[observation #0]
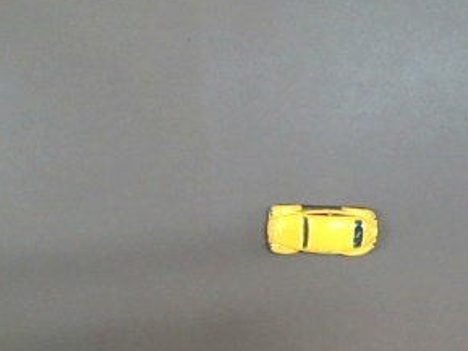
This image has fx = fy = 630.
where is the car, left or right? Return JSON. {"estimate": "right"}
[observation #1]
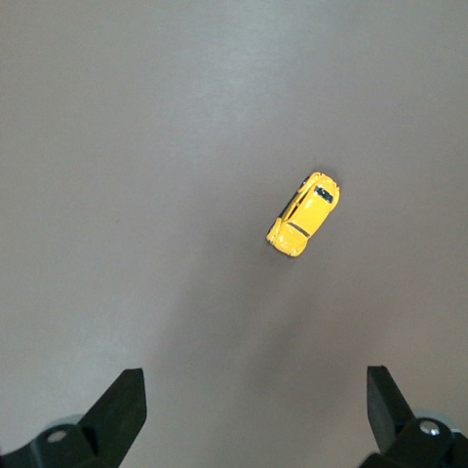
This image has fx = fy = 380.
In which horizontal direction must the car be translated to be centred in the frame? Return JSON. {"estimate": "left"}
